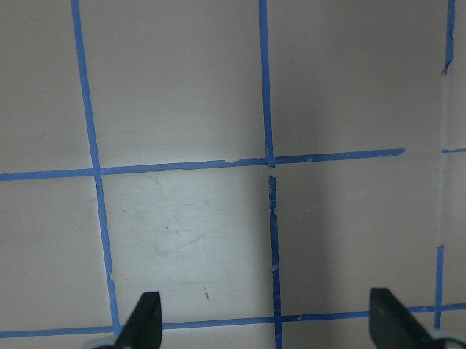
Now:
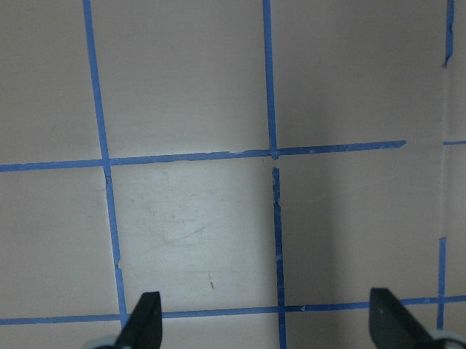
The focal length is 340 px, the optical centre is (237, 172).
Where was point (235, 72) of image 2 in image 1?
[230, 78]
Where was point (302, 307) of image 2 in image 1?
[299, 317]
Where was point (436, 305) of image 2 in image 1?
[433, 313]
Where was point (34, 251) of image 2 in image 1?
[22, 263]
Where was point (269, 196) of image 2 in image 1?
[265, 205]
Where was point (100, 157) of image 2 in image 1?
[90, 166]
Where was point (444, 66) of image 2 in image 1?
[444, 73]
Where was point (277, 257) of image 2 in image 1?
[273, 267]
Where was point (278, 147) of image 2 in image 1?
[274, 155]
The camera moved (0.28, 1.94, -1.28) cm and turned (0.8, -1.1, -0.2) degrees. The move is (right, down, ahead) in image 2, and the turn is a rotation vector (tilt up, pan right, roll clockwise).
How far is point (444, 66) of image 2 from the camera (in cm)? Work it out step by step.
Match in image 1: (444, 73)
Lens distortion: small
Corrected for the turn = (444, 73) rotated by (-0.8, 1.1, 0.2) degrees = (453, 78)
Shift in y = 78 - 66 = 12 px
Pixels from centre = 78 - 172 = -94 px
Depth = (focal length · move down - pixels from centre · move ahead) / shift = (340 · 1.94 - (-94) · (-1.28)) / 12 = (659.6 - 120.32) / 12 = 539.28 / 12 = 44.9 cm
